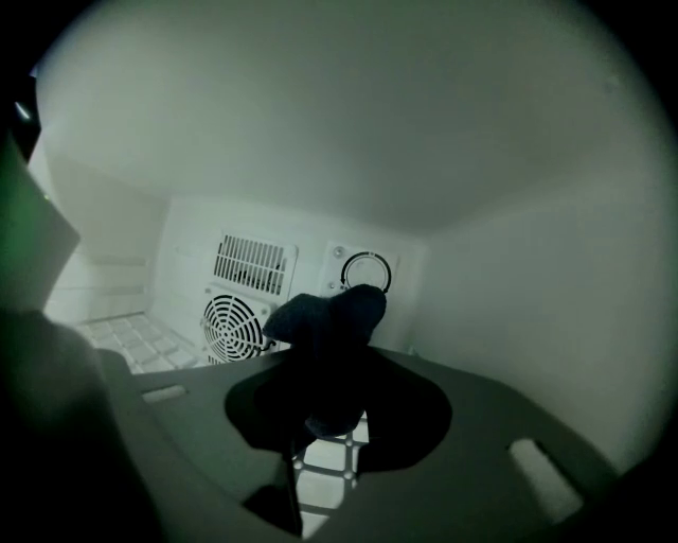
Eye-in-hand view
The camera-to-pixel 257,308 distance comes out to 6 inches.
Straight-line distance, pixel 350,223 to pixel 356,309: 3 inches.
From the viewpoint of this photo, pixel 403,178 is 3 inches away.
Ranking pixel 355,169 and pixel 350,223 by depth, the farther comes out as pixel 350,223.
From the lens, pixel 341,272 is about 6 inches away.
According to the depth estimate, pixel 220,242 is 6 inches from the camera.
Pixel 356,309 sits 4 inches from the camera.
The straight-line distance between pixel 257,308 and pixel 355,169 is 6 inches.
